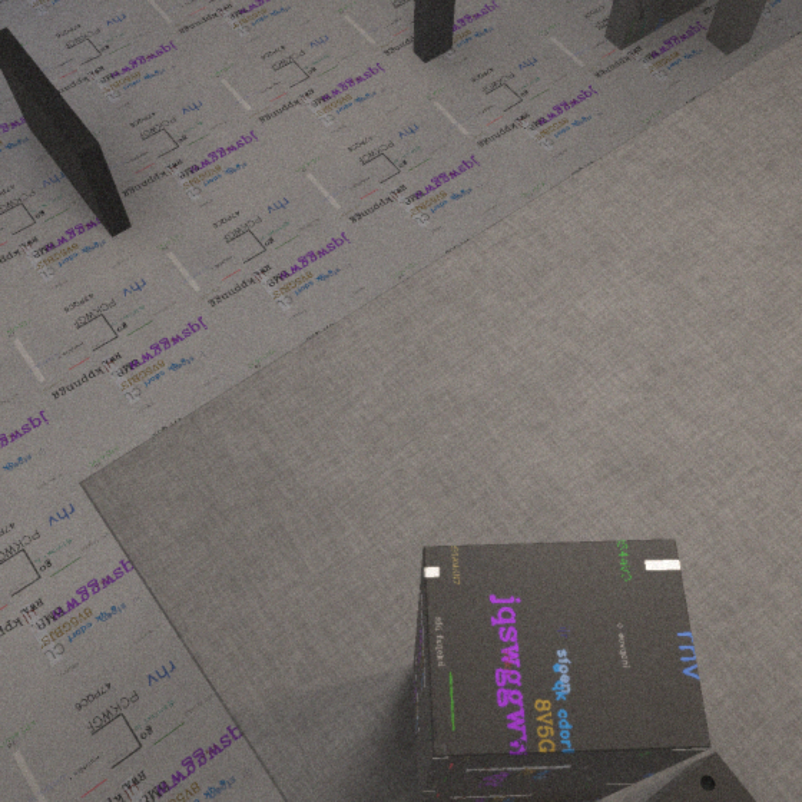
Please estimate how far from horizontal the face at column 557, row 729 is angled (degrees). 0°
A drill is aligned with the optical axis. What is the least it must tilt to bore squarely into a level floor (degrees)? 27°
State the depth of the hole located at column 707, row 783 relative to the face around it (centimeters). 0.9 cm
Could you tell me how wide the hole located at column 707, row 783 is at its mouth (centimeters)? 0.9 cm
